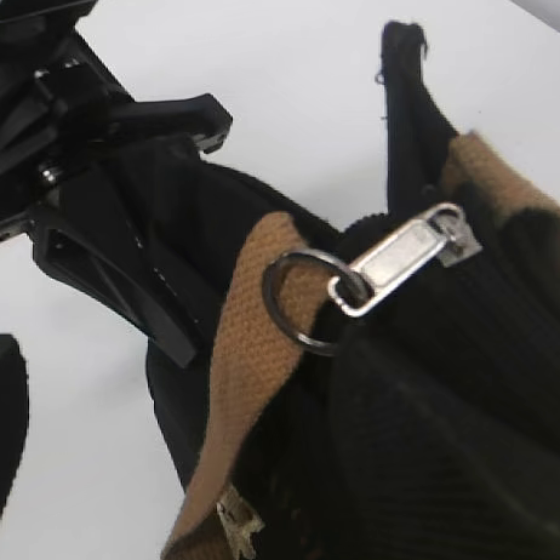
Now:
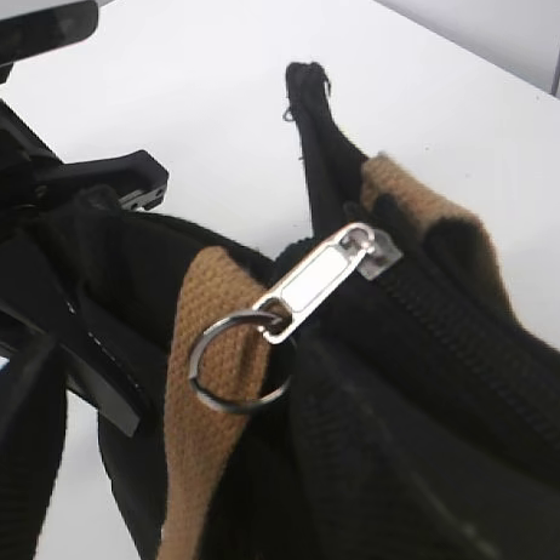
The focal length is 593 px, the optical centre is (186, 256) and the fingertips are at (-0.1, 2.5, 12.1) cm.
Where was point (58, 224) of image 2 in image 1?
[133, 164]
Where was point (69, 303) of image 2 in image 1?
[138, 239]
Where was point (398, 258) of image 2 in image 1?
[478, 250]
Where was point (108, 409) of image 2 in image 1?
[162, 339]
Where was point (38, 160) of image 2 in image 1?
[116, 97]
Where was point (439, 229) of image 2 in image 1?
[521, 218]
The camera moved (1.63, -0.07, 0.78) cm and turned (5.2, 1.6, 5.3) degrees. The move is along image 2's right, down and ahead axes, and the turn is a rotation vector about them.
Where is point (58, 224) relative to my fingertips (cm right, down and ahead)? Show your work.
In image 1: (133, 164)
Lens distortion: small
Corrected for the turn = (133, 164) rotated by (-5.2, -1.6, -5.3) degrees = (111, 224)
Shift in x = 111 - 58 = 53 px
Pixels from centre = 111 - 186 = -75 px
Depth = (focal length * move right - pixels from centre * move ahead) / shift = (593 * 1.63 - (-75) * 0.78) / 53 = (966.59 - (-58.5)) / 53 = 1025.09 / 53 = 19.3 cm
Right of the camera = (x - centre x) * depth / focal length = (58 - 186) * 19.3 / 593 = -4.2 cm
Down from the camera = (y - centre y) * depth / focal length = (224 - 256) * 19.3 / 593 = -1.0 cm
Offset = (right, down, depth) - fingertips = (-4.2, -1.0, 19.3) - (-0.1, 2.5, 12.1) = (-4.1, -3.5, 7.2) cm
Is that point where the fingertips would close? no
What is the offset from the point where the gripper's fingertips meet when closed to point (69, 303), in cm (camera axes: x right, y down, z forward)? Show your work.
In image 1: (138, 239)
Lens distortion: small
Corrected for the turn = (138, 239) rotated by (-5.2, -1.6, -5.3) degrees = (122, 298)
Shift in x = 122 - 69 = 53 px
Pixels from centre = 122 - 186 = -64 px
Depth = (focal length * move right - pixels from centre * move ahead) / shift = (593 * 1.63 - (-64) * 0.78) / 53 = (966.59 - (-49.92)) / 53 = 1016.51 / 53 = 19.2 cm
Right of the camera = (x - centre x) * depth / focal length = (69 - 186) * 19.2 / 593 = -3.8 cm
Down from the camera = (y - centre y) * depth / focal length = (303 - 256) * 19.2 / 593 = 1.5 cm
Offset = (right, down, depth) - fingertips = (-3.8, 1.5, 19.2) - (-0.1, 2.5, 12.1) = (-3.7, -1.0, 7.1) cm
Is that point where the fingertips would close? no
